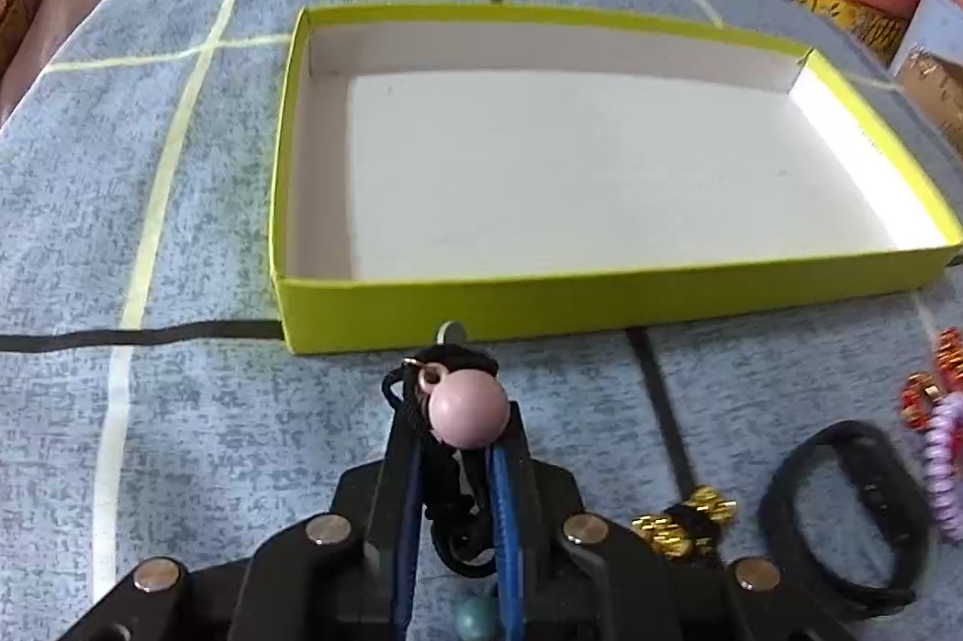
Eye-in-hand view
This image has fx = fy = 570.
[request] Estimate the pink ball's real width, not how big it looks in the image. I need it in meters. Digits only.
[reply] 0.015
[request] how far is the pink ball at column 469, row 403 from the bedspread at column 50, row 452 in real life
I need it in meters. Digits only.
[reply] 0.119
[request] Which is farther away in this picture, the box at column 515, row 171 or the bedspread at column 50, row 452?
[reply] box
